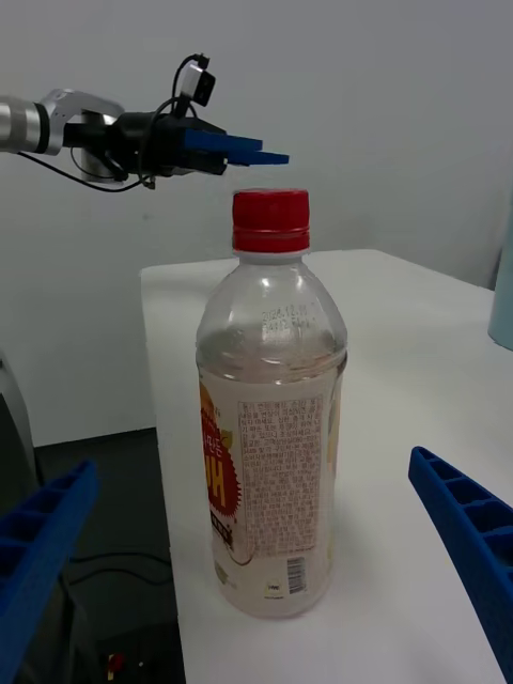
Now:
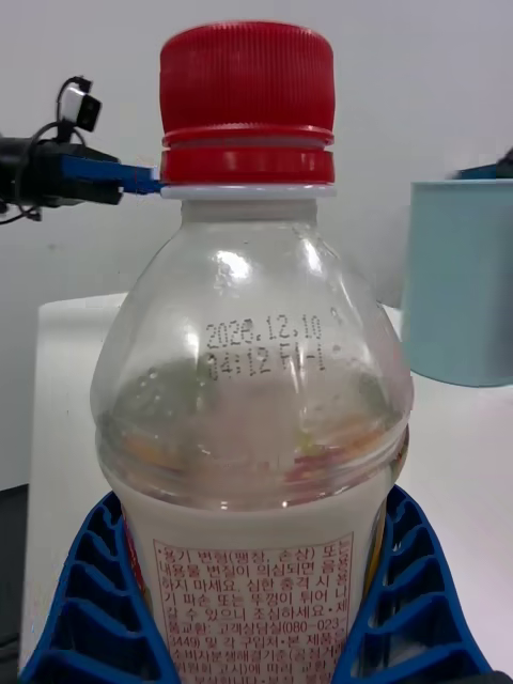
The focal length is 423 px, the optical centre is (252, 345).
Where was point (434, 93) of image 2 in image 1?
out of view
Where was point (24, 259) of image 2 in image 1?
[120, 228]
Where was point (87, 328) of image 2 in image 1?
[184, 290]
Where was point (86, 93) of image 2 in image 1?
[203, 70]
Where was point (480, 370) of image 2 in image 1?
out of view
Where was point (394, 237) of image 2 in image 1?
[484, 219]
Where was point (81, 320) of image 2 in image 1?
[178, 283]
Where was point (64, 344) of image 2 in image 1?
[166, 303]
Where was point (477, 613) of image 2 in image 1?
out of view
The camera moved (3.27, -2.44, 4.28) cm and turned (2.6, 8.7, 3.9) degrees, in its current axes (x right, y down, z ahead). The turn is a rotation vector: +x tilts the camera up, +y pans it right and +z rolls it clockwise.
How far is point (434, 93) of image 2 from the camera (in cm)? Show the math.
In image 1: out of view, so can't triangulate
Depth ≈ 172.5 cm
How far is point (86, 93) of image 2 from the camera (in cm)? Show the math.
In image 1: (203, 70)
Lens distortion: too large to triangulate
Depth ≈ 53.5 cm
